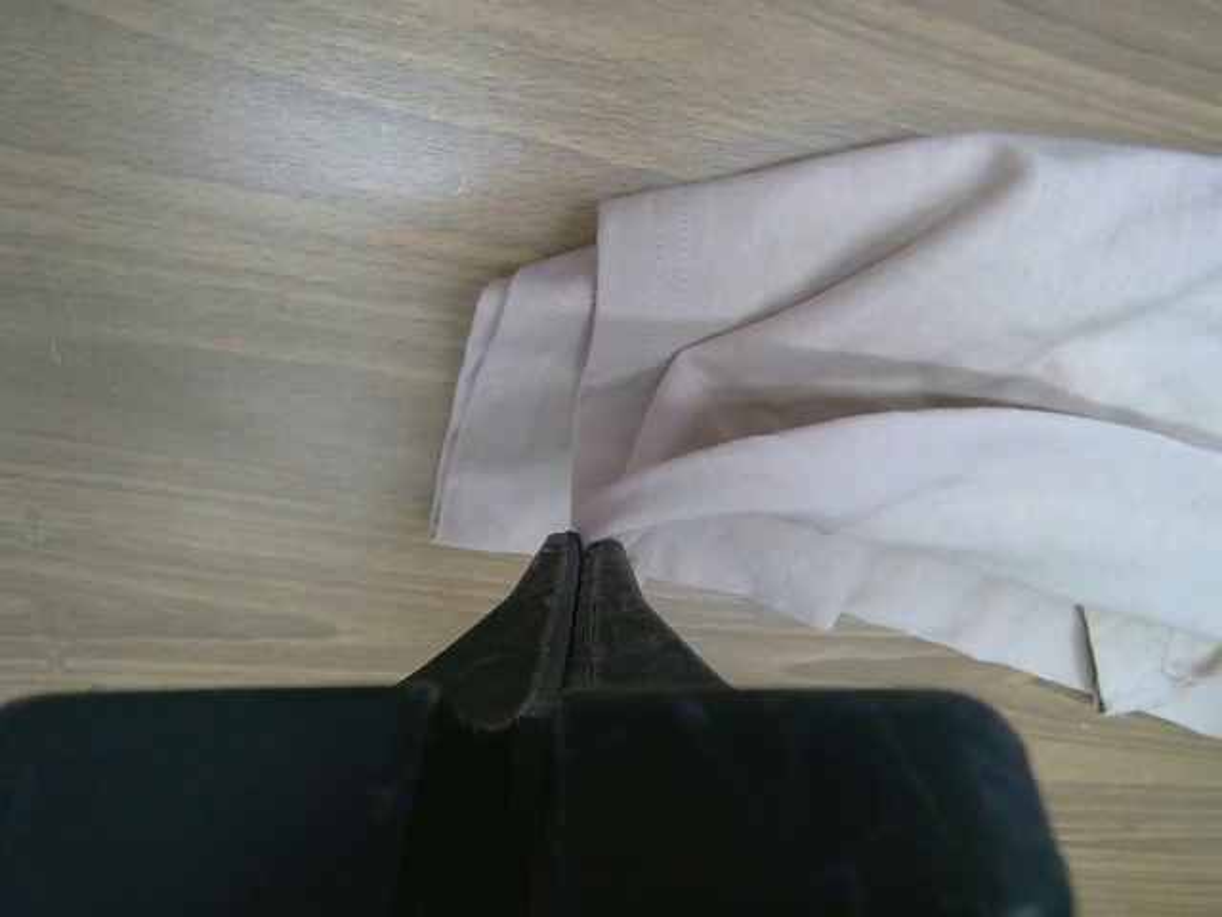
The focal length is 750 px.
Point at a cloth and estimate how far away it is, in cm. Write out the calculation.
Pixel: (898, 386)
Edge pixels: (824, 628), (932, 137)
Apparent size = sqrt((932 - 824)**2 + (628 - 137)**2) = 503 px
Actual size ~ 14.9 cm
Distance from the camera = focal length * actual size / apparent size = 750 * 14.9 / 503 = 22.2 cm
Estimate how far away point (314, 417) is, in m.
0.204
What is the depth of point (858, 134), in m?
0.204
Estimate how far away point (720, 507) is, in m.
0.202
